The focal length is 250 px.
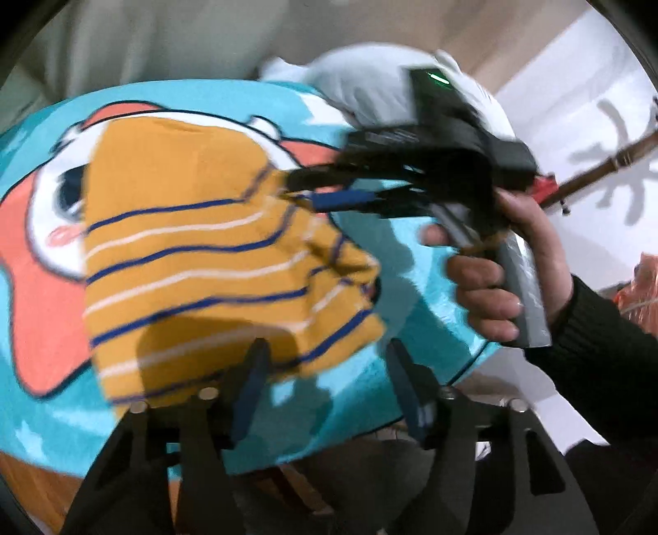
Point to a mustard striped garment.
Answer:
[197,246]

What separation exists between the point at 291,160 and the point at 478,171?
8.17 inches

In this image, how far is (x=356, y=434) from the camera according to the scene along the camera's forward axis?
0.664ft

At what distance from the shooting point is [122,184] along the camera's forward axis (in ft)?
0.437

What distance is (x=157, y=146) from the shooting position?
0.497 ft

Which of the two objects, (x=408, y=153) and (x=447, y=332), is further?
(x=447, y=332)

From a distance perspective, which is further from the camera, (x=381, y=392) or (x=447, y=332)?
(x=447, y=332)

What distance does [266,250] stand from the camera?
189 millimetres

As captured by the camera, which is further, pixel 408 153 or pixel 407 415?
pixel 408 153

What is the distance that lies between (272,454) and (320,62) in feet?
1.729

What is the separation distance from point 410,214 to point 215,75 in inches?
15.35

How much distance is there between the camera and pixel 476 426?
61 mm

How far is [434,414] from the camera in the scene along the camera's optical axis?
0.072 metres

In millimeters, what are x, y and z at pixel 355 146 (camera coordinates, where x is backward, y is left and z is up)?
(-99, -11, 56)

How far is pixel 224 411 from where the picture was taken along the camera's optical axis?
0.068 metres

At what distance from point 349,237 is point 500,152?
7.19 inches

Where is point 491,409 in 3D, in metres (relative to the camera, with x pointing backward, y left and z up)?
(-0.067, -0.058, -0.048)

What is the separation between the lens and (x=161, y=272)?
146mm
